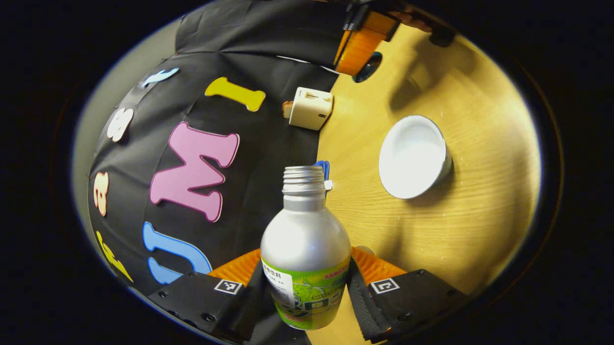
Input: So how much further back is the spot at pixel (x=220, y=227) than the spot at pixel (x=301, y=203), then in millimetres? Reply in plain English.
Output: Approximately 271 millimeters.
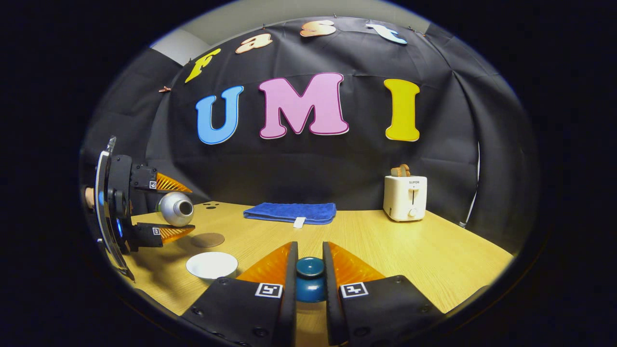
Input: So how much further back is the spot at pixel (x=322, y=127) than the spot at pixel (x=417, y=265), then in millimetres? Reply in plain English.
Output: Approximately 424 millimeters.
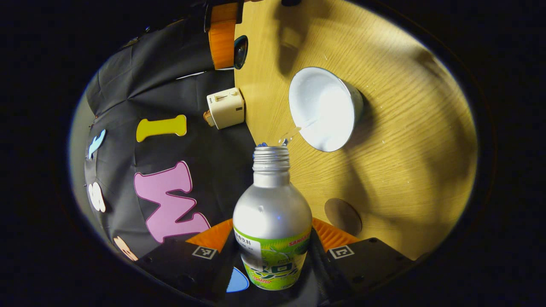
Input: So how much further back is the spot at pixel (x=233, y=230) than the spot at pixel (x=322, y=251), then in millimetres? Reply in plain English.
Output: Approximately 35 millimeters.
